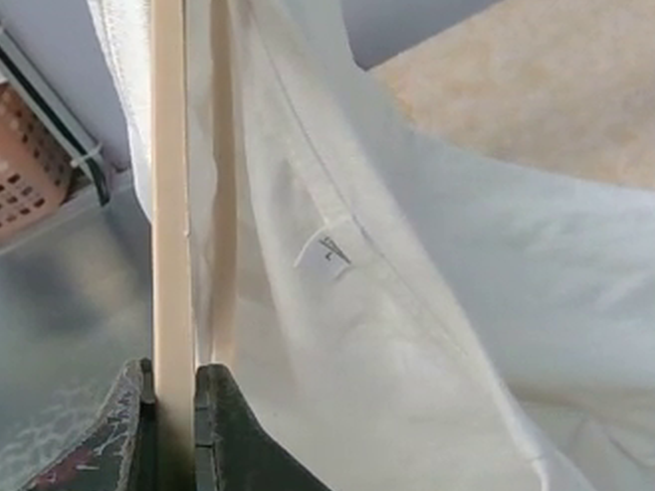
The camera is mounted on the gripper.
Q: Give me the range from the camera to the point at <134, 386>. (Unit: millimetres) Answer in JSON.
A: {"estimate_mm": 128}
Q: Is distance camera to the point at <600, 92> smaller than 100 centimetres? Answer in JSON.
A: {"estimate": true}
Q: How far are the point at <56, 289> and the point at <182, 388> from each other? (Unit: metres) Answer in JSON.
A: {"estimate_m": 0.736}
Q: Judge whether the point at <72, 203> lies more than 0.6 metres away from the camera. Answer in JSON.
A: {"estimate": true}
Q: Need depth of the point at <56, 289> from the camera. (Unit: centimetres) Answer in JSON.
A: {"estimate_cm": 81.1}
